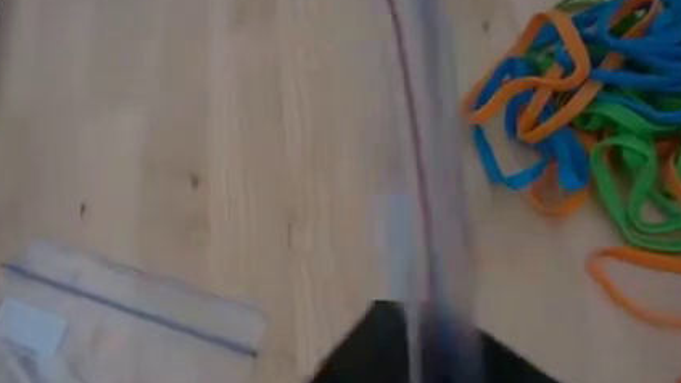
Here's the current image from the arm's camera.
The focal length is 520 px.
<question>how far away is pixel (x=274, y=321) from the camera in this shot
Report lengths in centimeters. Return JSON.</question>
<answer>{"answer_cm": 24.5}</answer>
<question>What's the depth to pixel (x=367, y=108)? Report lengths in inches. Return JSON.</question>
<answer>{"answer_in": 10.8}</answer>
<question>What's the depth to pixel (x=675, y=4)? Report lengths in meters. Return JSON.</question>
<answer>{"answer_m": 0.205}</answer>
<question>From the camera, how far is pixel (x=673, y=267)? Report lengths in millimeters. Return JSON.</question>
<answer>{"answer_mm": 202}</answer>
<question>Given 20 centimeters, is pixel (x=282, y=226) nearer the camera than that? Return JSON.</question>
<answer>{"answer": false}</answer>
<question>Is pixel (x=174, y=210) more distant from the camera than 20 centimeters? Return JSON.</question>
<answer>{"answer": true}</answer>
